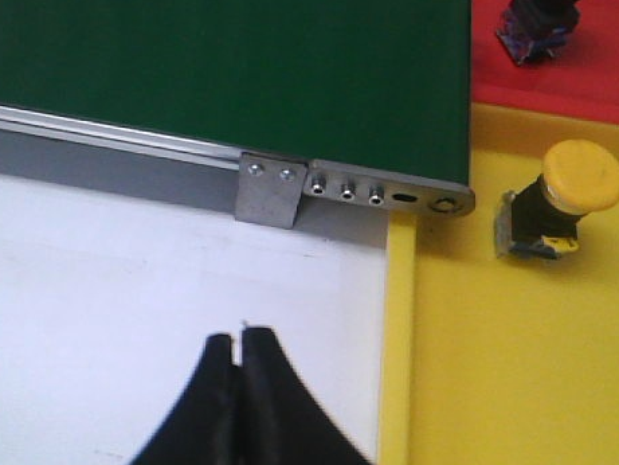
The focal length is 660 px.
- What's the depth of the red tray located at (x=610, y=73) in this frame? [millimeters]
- 439 mm
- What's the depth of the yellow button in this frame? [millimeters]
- 313 mm
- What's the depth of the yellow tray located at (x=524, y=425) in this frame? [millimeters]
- 329 mm
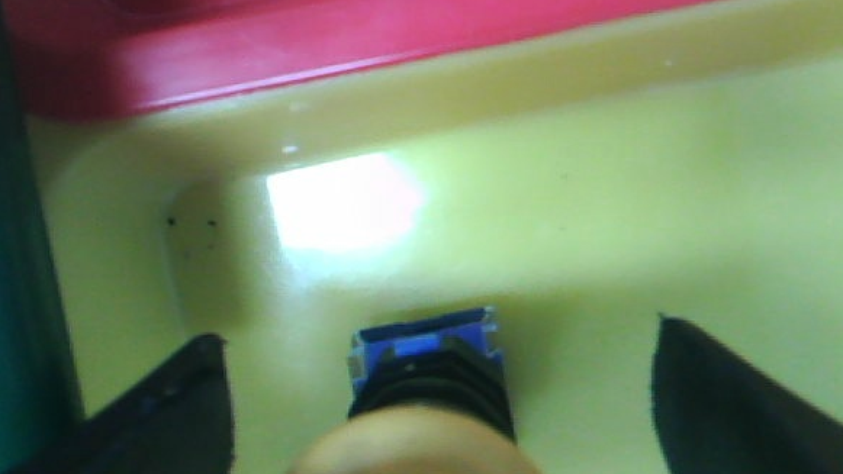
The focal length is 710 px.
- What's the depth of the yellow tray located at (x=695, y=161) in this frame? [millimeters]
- 158 mm
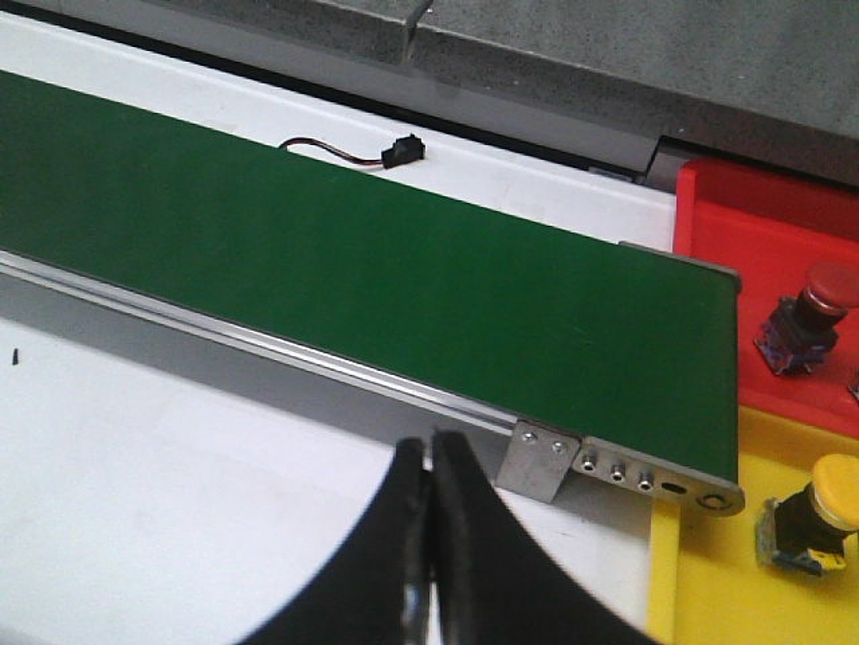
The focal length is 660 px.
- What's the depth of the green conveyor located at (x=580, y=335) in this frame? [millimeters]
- 373 mm
